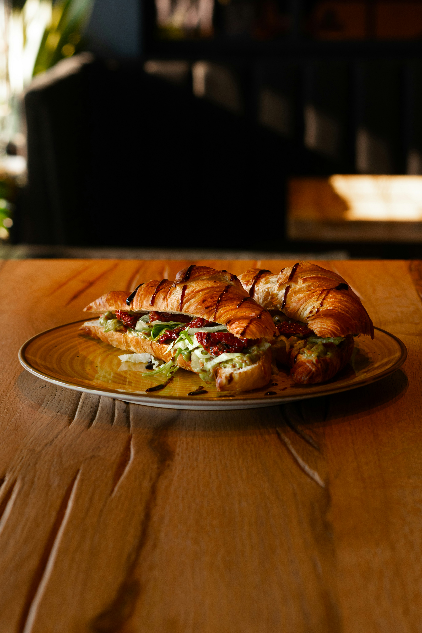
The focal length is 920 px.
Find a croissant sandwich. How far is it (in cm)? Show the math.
Position in the image: (190, 328)
Edge pixels: (86, 307), (270, 345)
Span in pixels = √((270 - 86)² + (345 - 307)²) = 188 px
Actual span ≈ 14.6 cm
Distance = focal length · actual span / span in pixels = 920 · 14.6 / 188 = 71.4 cm
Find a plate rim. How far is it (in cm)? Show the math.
Position in the image: (204, 401)
Edge pixels: (21, 363), (400, 366)
Span in pixels = √((400 - 21)² + (366 - 363)²) = 379 px
Actual span ≈ 25.2 cm
Distance = focal length · actual span / span in pixels = 920 · 25.2 / 379 = 61.2 cm
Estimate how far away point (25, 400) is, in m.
0.677
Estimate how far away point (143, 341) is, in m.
0.744
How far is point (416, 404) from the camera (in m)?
0.663
